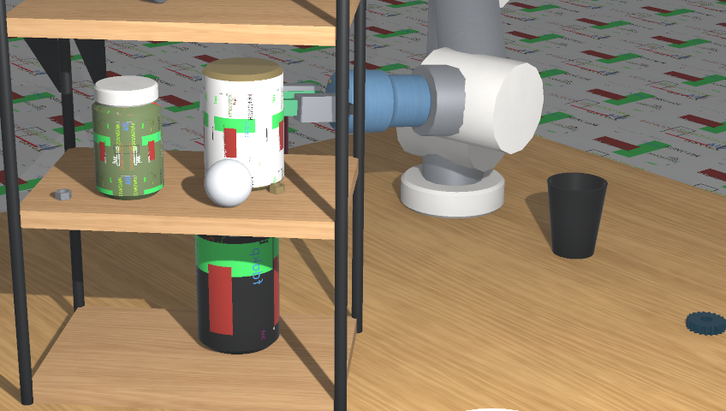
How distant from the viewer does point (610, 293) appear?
162.9 centimetres

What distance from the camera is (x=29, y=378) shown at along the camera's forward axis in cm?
135.7

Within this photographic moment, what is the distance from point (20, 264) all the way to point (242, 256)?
0.206 meters

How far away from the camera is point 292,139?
4.250 meters

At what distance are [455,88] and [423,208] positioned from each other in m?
0.290

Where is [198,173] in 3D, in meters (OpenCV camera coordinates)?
(-0.157, -0.031, 1.409)

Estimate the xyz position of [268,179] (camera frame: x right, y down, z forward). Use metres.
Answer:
(-0.087, -0.024, 1.361)

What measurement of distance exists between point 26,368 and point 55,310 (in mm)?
221

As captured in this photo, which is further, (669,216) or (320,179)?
(669,216)

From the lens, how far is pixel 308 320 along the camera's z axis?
151.1cm

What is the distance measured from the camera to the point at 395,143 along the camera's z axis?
214.7 centimetres

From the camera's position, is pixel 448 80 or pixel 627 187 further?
pixel 627 187

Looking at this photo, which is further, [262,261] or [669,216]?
[669,216]

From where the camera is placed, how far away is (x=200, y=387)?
4.482 feet

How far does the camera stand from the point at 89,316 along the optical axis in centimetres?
151.5

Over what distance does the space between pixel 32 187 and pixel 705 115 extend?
6.702 ft

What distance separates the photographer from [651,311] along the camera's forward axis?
158.4 cm

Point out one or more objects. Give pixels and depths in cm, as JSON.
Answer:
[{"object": "ball", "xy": [228, 182], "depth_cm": 129.5}, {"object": "cup", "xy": [575, 212], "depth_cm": 169.8}]
